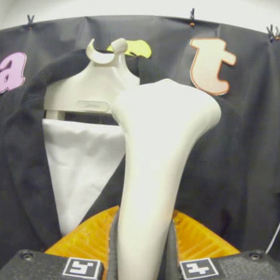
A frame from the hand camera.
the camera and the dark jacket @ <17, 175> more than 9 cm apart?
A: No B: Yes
B: Yes

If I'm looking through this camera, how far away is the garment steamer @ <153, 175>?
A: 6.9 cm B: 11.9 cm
B: 11.9 cm

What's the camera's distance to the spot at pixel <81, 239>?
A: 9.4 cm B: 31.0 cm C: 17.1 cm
A: 9.4 cm

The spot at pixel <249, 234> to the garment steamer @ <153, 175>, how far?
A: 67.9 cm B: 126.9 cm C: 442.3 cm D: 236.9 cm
A: 67.9 cm

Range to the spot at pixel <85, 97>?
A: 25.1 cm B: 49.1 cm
A: 25.1 cm

